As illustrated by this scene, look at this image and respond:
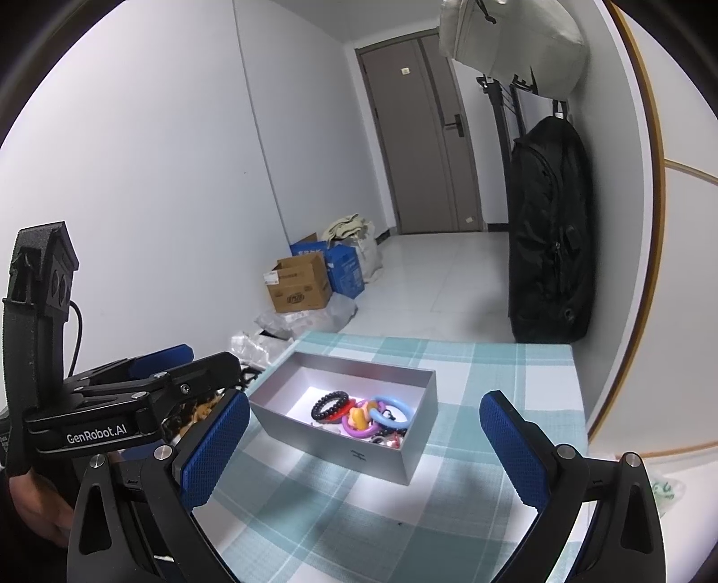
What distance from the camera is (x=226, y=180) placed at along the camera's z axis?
3.456 feet

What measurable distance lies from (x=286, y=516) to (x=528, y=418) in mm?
259

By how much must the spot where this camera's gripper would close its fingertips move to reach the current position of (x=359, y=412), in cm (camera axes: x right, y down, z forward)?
(-0.8, 6.8, 14.3)

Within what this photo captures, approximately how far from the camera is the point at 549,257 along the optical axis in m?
0.376

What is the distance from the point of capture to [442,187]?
2.246 m

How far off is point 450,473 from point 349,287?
1.352 metres

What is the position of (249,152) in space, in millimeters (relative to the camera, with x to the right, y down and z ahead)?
(-584, -801, 1139)

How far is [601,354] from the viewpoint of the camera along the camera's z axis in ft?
1.083

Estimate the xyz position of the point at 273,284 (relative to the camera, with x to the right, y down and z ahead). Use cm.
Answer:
(-42.9, -12.5, 124.3)

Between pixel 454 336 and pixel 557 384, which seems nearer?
pixel 557 384

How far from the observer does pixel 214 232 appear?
1043 millimetres

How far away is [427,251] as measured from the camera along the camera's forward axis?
2074mm

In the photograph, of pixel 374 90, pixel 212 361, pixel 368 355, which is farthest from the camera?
pixel 374 90

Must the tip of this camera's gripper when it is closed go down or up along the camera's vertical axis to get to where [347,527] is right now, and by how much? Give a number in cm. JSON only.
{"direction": "down", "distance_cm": 14.9}

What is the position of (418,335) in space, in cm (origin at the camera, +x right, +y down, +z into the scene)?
(22.1, 10.1, 115.8)

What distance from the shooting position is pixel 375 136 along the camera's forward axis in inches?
86.46

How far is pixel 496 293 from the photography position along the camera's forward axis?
131.1 cm

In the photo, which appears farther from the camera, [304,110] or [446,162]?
[446,162]

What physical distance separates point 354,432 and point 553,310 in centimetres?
38.5

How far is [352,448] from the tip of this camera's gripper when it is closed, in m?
0.113

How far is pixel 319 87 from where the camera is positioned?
5.028 ft

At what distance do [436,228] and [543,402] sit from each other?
244.7cm

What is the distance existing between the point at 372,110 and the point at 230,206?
5.927 ft

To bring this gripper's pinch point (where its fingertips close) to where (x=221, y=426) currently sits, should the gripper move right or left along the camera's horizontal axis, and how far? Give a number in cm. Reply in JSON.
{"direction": "left", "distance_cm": 5.0}

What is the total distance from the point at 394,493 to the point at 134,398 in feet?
0.718

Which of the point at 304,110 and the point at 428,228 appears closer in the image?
the point at 304,110

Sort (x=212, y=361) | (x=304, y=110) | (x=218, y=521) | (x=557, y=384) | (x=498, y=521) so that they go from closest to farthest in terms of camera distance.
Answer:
(x=212, y=361) → (x=498, y=521) → (x=218, y=521) → (x=557, y=384) → (x=304, y=110)
